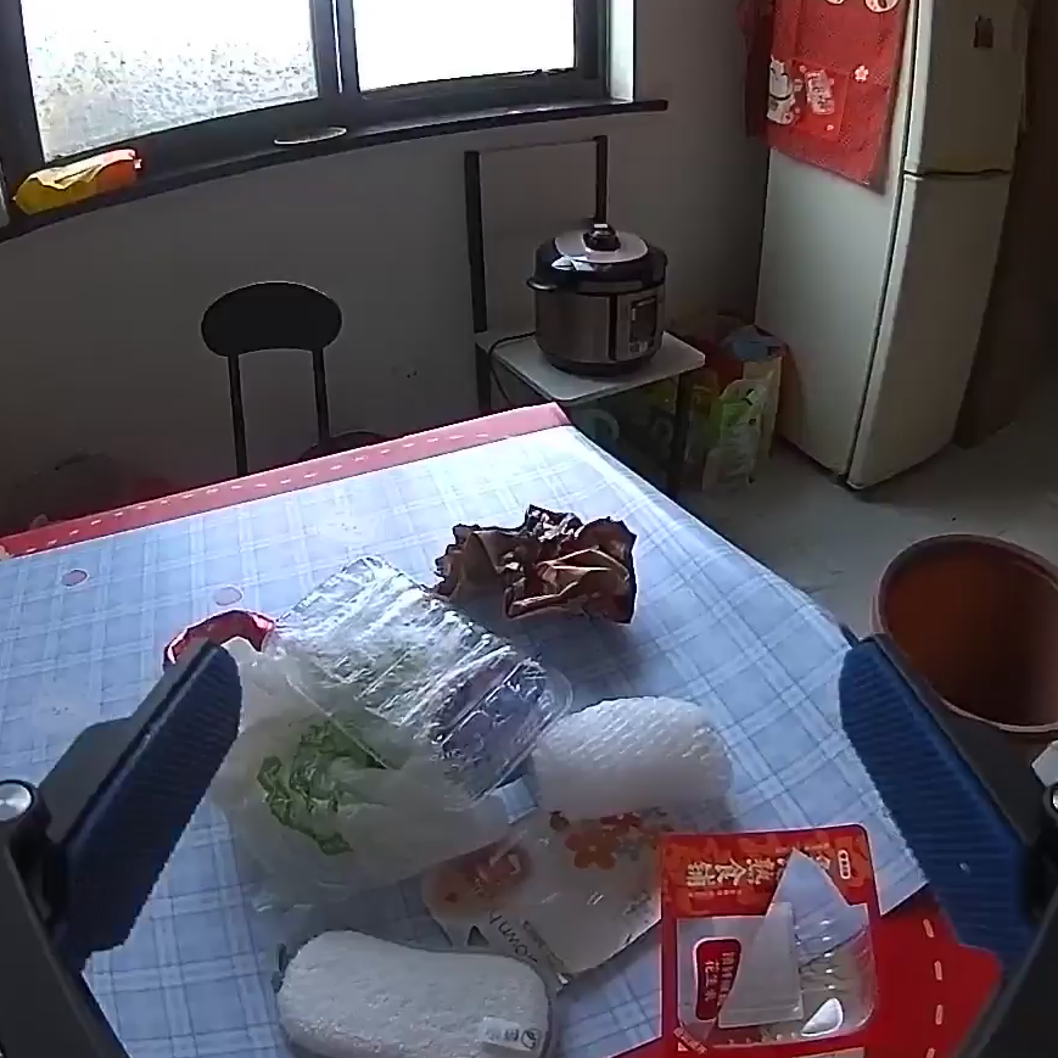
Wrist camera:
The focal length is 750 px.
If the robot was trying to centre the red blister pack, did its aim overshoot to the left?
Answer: yes
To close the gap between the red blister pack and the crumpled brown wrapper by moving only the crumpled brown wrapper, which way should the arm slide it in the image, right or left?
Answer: right
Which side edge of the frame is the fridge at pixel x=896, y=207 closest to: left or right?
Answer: right
